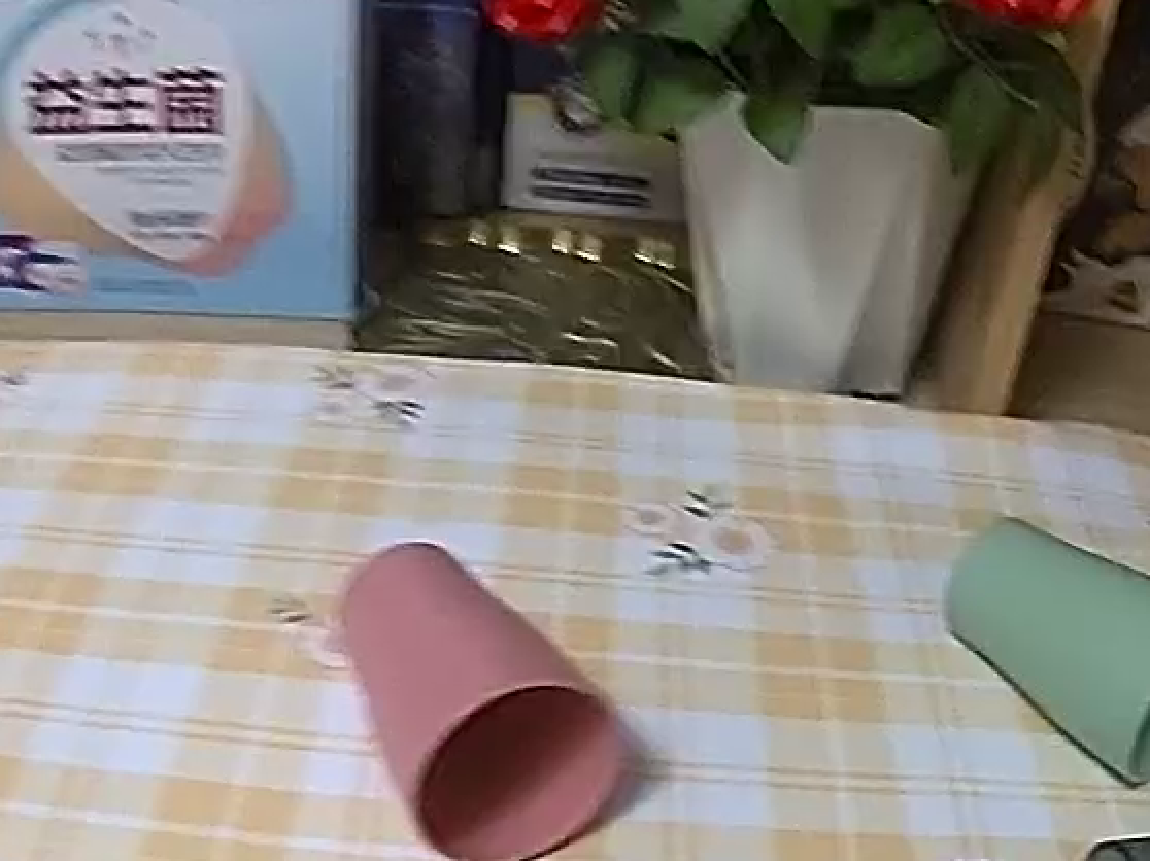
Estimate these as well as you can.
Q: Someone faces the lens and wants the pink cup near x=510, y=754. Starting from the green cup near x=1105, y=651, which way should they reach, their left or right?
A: right
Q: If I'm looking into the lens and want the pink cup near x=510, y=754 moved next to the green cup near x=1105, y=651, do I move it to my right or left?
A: left
